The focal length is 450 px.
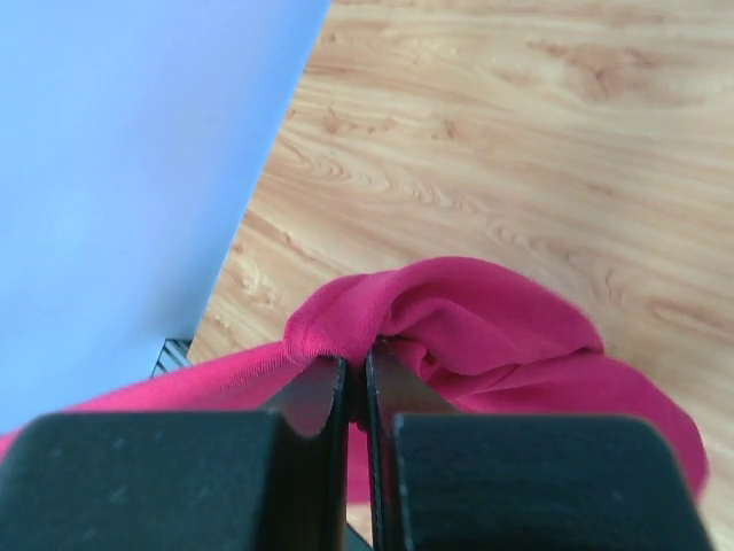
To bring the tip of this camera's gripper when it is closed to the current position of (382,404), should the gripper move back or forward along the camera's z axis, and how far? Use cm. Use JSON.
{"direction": "back", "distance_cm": 6.8}

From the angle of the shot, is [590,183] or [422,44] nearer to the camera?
[590,183]

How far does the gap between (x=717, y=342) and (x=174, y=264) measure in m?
0.70

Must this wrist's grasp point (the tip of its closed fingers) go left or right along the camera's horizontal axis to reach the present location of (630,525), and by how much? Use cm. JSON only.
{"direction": "right", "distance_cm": 1.9}

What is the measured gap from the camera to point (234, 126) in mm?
698

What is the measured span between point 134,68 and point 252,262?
30.0 cm

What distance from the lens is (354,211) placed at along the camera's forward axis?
0.58m

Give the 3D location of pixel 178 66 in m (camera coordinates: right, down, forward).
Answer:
(-0.252, -0.284, 0.603)

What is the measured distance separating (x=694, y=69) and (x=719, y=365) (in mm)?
256

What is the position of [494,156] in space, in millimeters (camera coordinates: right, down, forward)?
(145, -127, 481)

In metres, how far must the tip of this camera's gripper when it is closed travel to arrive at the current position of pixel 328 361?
0.04

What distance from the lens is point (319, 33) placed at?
2.218 ft

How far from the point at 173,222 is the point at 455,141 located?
17.51 inches

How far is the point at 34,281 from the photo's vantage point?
1.910 feet

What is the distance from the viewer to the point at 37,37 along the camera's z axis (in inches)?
19.18

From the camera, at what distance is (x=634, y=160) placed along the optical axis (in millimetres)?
403

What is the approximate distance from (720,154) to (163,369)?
0.80 meters

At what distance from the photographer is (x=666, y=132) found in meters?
0.39

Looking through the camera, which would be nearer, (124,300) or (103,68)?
(103,68)

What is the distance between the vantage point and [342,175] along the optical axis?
0.60m

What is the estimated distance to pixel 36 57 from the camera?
0.49 metres

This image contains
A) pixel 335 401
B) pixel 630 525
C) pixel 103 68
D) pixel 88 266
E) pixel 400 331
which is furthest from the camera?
pixel 88 266

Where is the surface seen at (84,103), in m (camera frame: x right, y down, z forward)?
(-0.344, -0.210, 0.543)

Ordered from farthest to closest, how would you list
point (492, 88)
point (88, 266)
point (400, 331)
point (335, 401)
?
point (88, 266)
point (492, 88)
point (400, 331)
point (335, 401)

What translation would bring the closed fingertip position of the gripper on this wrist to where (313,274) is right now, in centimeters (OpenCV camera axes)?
(-6.4, -1.8, 45.4)

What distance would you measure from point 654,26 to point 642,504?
0.52m

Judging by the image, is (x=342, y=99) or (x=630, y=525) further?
(x=342, y=99)
